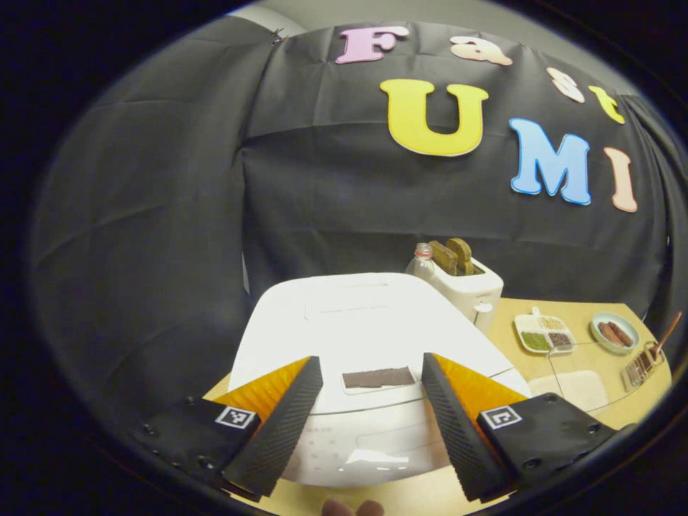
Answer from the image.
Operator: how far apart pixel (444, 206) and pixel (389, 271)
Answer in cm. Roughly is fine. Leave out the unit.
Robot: 26
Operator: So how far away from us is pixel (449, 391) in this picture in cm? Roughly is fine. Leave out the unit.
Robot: 9
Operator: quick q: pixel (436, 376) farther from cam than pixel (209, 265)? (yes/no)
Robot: no
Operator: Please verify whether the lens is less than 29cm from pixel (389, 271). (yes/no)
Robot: no
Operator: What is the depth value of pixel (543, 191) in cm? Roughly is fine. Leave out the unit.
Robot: 41
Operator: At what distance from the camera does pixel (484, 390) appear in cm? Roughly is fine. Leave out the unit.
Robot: 8
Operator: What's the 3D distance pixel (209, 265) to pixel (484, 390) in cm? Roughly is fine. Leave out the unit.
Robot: 74
